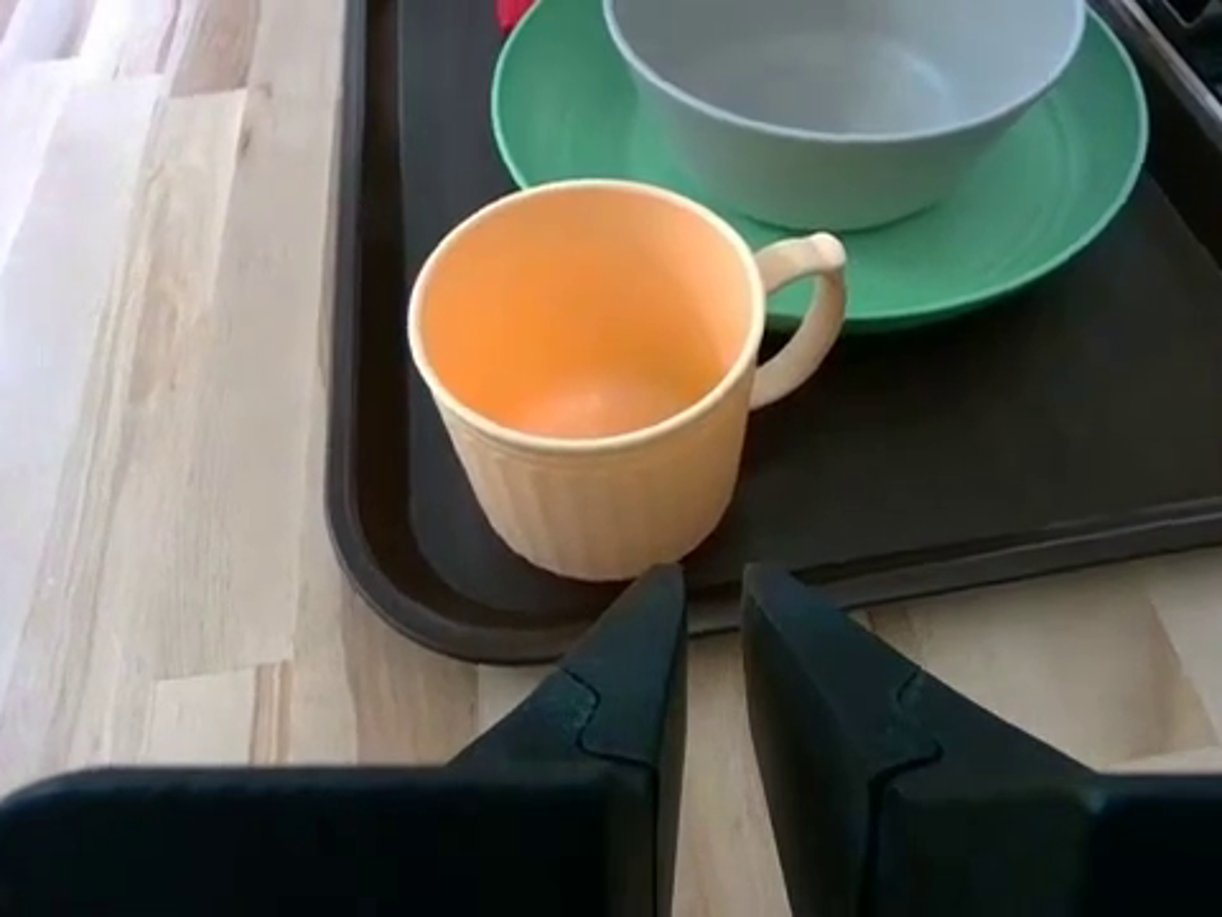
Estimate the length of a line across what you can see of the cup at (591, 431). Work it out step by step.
Real size ≈ 11.1 cm
Endpoints: (552, 573), (660, 190)
Apparent size = √((660 - 552)² + (573 - 190)²) = 398 px
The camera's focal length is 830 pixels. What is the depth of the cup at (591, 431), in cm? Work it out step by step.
Depth = focal length × real size / apparent size = 830 × 11.1 / 398 = 23.1 cm
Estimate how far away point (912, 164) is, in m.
0.26
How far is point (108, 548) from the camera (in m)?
0.27
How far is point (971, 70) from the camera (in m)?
0.32
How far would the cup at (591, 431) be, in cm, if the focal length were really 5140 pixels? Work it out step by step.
Depth = focal length × real size / apparent size = 5140 × 11.1 / 398 = 143.4 cm
